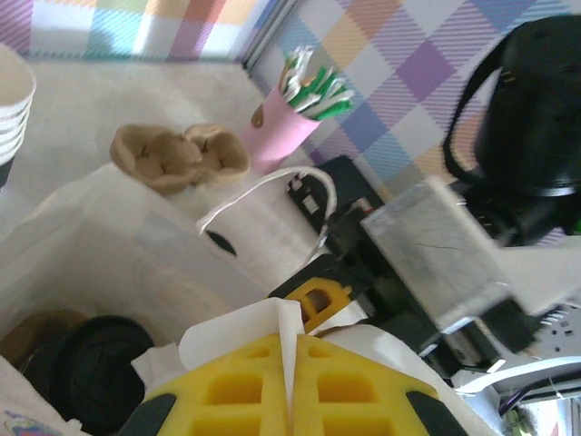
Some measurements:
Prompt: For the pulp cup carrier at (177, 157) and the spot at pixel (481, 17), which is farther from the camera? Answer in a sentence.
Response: That would be the spot at pixel (481, 17).

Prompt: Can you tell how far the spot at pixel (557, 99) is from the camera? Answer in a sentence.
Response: The spot at pixel (557, 99) sits about 5.4 inches away.

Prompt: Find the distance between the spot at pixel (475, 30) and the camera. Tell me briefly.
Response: Approximately 25.8 inches.

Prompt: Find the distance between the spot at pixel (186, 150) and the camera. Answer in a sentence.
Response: I'd estimate 21.3 inches.

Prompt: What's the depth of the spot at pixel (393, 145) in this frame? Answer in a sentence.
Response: The camera is 31.9 inches from the spot at pixel (393, 145).

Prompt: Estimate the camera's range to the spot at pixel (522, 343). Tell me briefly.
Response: Roughly 4.1 inches.

